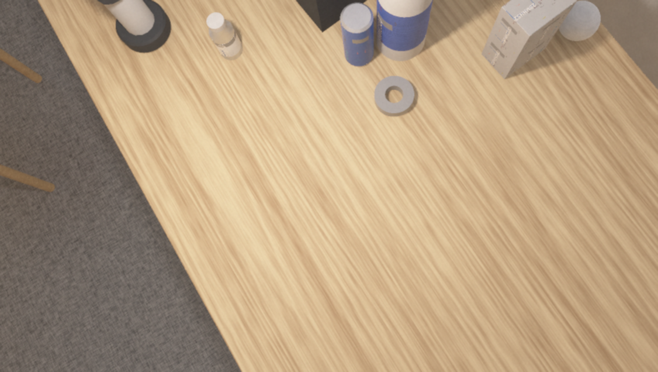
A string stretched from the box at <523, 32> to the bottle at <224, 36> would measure 486 mm.
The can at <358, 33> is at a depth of 860 mm.
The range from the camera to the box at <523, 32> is 808 mm.
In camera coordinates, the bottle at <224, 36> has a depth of 929 mm.
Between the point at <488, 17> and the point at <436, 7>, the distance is 96 mm.
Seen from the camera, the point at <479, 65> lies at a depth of 966 mm.
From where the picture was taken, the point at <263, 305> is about 908 mm away.
